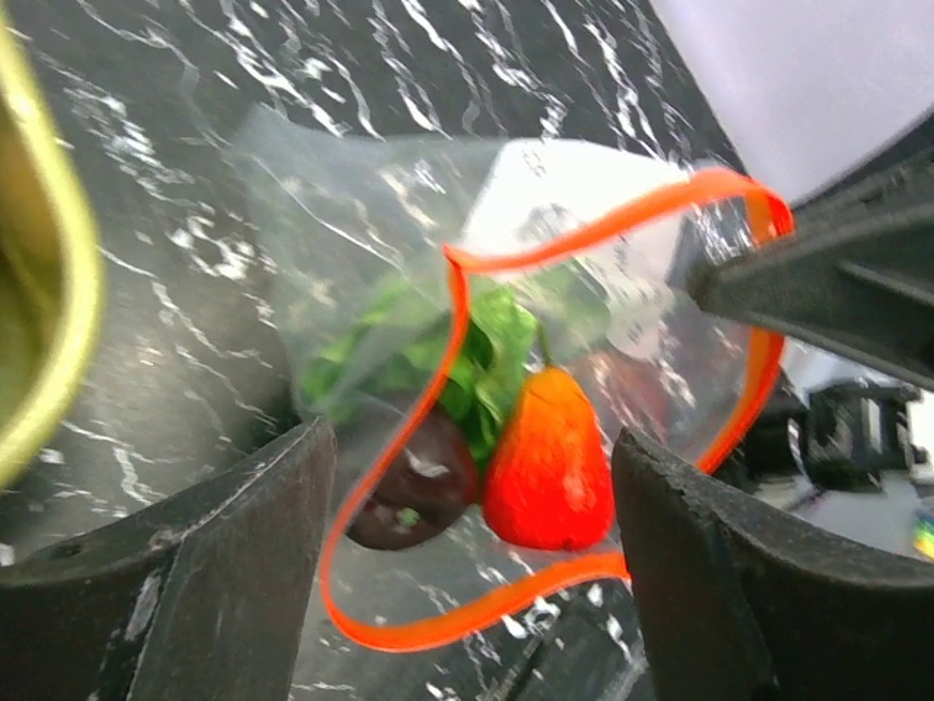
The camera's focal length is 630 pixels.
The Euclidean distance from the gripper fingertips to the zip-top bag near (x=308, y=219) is 29 centimetres.
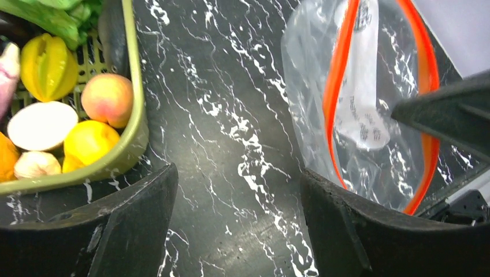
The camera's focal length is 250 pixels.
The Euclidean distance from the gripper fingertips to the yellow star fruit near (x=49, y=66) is 34 centimetres.
